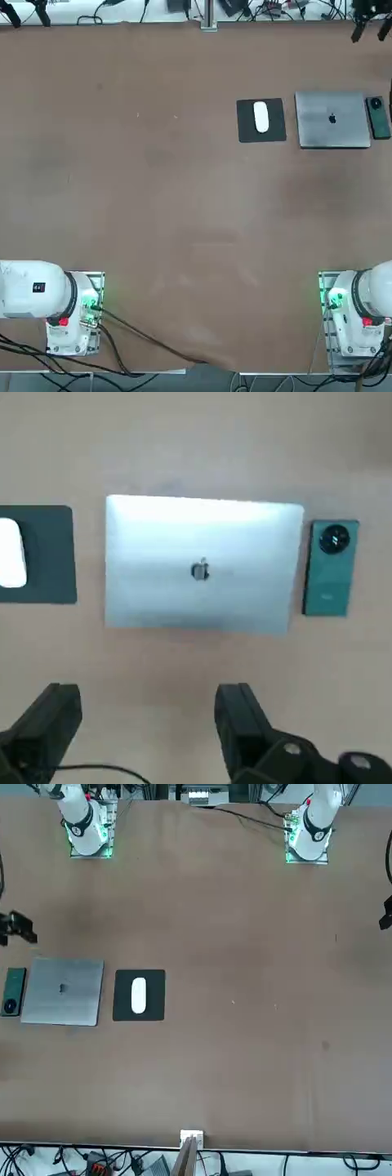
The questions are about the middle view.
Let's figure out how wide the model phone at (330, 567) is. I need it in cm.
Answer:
7.5 cm
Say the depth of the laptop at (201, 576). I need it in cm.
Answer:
51.1 cm
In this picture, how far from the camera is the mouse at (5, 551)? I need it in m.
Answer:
0.506 m
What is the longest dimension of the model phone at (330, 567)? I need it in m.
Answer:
0.155 m
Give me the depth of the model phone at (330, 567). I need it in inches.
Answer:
19.8 in
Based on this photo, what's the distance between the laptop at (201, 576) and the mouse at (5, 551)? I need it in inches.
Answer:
12.5 in
